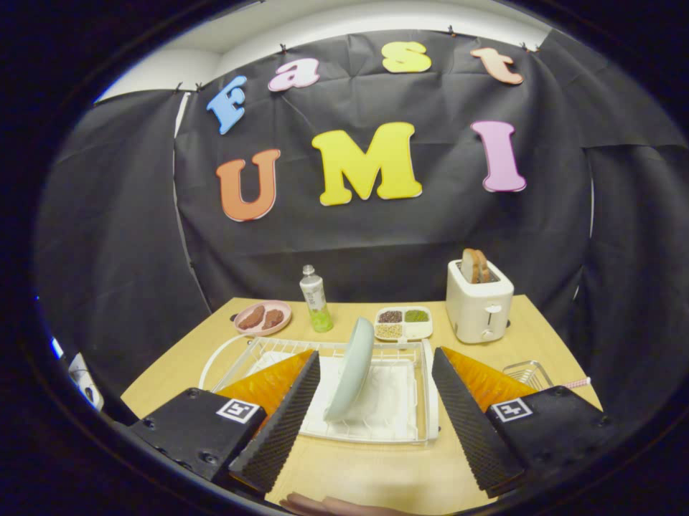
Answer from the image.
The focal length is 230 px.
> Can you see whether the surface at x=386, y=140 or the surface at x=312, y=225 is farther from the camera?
surface at x=312, y=225
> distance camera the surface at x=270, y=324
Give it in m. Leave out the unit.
0.67
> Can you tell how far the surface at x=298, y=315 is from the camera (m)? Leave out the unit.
0.75
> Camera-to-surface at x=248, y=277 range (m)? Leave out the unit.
0.94
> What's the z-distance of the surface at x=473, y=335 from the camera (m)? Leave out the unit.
0.45
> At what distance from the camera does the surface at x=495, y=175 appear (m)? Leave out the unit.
0.61
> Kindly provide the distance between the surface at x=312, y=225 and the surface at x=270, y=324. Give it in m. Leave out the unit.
0.41
